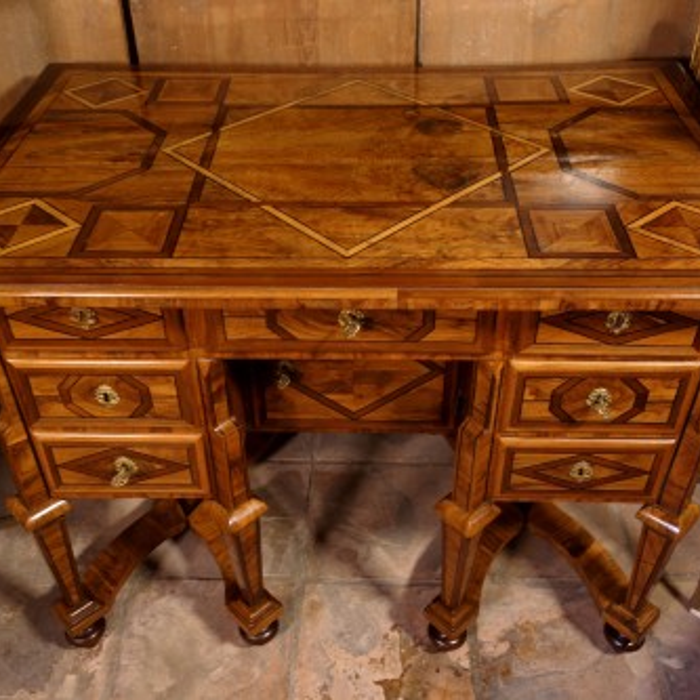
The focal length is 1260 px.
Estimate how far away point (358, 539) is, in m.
2.12
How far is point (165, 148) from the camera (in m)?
1.70
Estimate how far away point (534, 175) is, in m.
1.62
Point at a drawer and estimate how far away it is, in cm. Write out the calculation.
Pixel: (352, 328)
Edges: (209, 328), (492, 328)
Span in pixels = 492 - 209 = 283 px
Actual span ~ 34.5 cm
Depth = focal length * actual span / span in pixels = 1260 * 34.5 / 283 = 153.6 cm
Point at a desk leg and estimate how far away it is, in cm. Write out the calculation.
Pixel: (469, 518)
Edges: (453, 648), (490, 362)
Span in pixels = sqrt((490 - 453)**2 + (648 - 362)**2) = 288 px
Actual span ~ 40.4 cm
Depth = focal length * actual span / span in pixels = 1260 * 40.4 / 288 = 176.8 cm
